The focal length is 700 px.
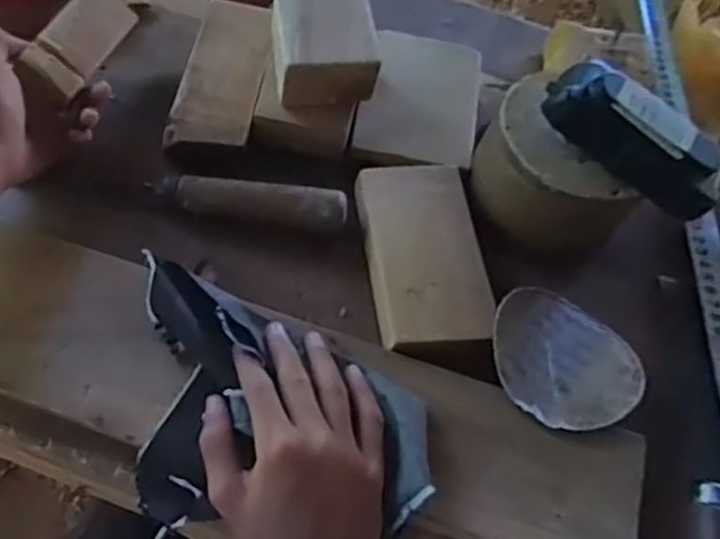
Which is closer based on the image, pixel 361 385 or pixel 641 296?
pixel 361 385

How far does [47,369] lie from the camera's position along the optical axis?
1.238ft

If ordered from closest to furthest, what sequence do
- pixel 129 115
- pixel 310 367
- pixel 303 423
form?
1. pixel 303 423
2. pixel 310 367
3. pixel 129 115

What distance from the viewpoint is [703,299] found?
503mm

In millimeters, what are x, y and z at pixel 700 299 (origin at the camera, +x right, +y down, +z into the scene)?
(206, 18, 503)

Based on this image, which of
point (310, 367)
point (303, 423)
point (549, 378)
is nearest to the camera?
point (303, 423)

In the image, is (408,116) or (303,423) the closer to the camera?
(303,423)

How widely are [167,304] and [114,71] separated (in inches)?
9.04

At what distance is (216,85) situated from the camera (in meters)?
0.49

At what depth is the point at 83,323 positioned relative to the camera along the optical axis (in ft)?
1.30

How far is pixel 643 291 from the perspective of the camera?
506mm

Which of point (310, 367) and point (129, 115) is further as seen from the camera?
point (129, 115)

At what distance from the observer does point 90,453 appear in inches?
14.77

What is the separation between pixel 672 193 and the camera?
1.480 ft

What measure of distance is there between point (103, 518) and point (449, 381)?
31.5 cm

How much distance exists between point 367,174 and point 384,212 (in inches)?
1.31

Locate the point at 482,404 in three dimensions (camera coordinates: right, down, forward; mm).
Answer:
(64, 75, 422)

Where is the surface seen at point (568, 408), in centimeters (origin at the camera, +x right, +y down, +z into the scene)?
(11.1, 7.8, 43.3)

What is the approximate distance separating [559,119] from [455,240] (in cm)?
9.3

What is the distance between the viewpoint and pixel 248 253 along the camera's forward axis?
1.516ft

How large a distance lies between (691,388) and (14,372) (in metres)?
0.40

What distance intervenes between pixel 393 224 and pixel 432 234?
0.083 ft

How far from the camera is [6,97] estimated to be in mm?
387
